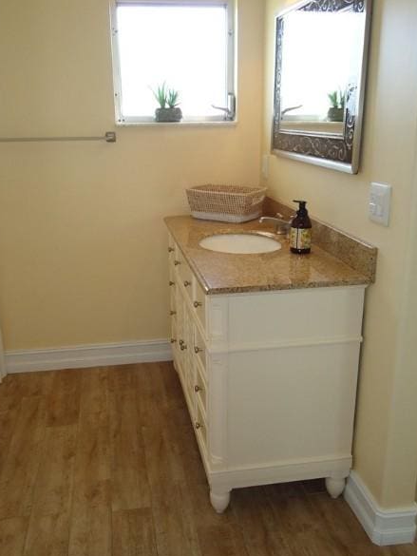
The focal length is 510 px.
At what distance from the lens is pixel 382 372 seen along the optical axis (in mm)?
1623

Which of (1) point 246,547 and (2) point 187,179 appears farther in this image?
(2) point 187,179

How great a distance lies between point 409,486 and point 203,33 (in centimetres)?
227

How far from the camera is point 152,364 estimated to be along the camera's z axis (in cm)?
293

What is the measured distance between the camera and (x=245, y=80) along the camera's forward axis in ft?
8.68

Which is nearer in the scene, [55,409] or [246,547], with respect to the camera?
[246,547]

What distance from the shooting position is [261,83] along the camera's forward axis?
8.71 ft

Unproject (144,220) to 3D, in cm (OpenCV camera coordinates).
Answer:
(-34, -31, 274)

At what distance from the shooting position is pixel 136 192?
2685 millimetres

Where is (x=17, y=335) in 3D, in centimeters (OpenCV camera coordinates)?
(-106, 31, 280)

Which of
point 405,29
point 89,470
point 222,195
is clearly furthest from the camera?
point 222,195

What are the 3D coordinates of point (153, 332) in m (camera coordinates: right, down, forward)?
(-0.32, 0.31, 2.93)

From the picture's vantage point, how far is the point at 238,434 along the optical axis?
1.76m

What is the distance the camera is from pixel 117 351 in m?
2.92

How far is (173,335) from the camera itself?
2.69m

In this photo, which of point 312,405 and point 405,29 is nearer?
point 405,29

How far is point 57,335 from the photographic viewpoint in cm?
285

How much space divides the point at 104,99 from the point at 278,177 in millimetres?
949

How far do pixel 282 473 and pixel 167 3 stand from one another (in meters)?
2.23

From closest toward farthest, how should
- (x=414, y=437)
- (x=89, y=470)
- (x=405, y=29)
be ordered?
(x=405, y=29) → (x=414, y=437) → (x=89, y=470)

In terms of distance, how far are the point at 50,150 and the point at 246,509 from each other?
1881 millimetres

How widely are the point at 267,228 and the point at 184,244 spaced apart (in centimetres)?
45

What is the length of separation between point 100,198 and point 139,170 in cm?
25
